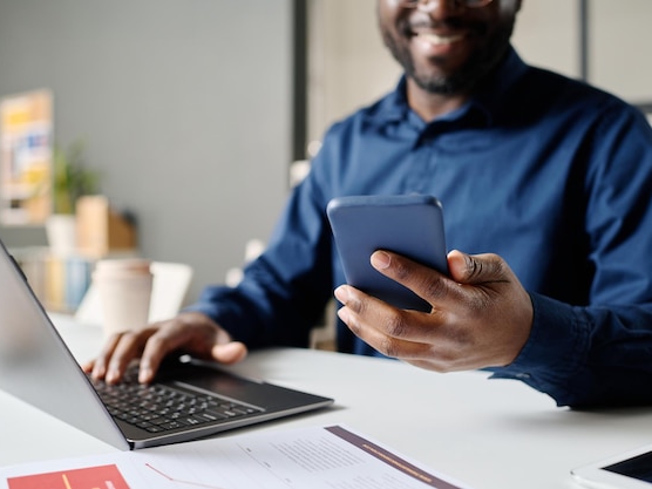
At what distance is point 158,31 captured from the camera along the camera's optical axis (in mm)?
4015

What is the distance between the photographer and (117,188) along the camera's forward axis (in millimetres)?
4304

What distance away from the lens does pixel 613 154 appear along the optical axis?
1058 millimetres

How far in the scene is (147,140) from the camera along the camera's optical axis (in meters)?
4.10

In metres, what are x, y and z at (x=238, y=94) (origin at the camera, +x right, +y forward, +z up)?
(-0.42, 3.61, 0.72)

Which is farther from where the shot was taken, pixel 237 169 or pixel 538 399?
pixel 237 169

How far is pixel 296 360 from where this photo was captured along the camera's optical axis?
105 cm

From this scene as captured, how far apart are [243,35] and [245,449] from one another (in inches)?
126

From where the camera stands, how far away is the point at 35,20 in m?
4.87

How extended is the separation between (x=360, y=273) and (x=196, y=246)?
3275 millimetres

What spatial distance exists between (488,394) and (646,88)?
2.13 m

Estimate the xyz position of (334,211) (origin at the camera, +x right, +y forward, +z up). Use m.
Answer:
(0.01, 0.56, 0.02)

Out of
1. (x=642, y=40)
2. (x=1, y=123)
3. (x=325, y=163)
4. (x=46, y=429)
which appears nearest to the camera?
(x=46, y=429)

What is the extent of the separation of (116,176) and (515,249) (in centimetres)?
355

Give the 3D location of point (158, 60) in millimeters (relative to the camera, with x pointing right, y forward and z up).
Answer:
(-900, 4023, 991)

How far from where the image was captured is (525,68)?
1.22 metres

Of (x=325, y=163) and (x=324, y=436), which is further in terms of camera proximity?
(x=325, y=163)

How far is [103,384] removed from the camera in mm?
862

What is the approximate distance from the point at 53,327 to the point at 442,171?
76cm

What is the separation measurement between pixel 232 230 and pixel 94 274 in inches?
96.8

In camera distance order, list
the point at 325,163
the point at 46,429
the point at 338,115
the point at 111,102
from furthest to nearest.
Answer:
the point at 111,102, the point at 338,115, the point at 325,163, the point at 46,429

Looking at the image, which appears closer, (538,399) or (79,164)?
(538,399)

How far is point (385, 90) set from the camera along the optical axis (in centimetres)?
325
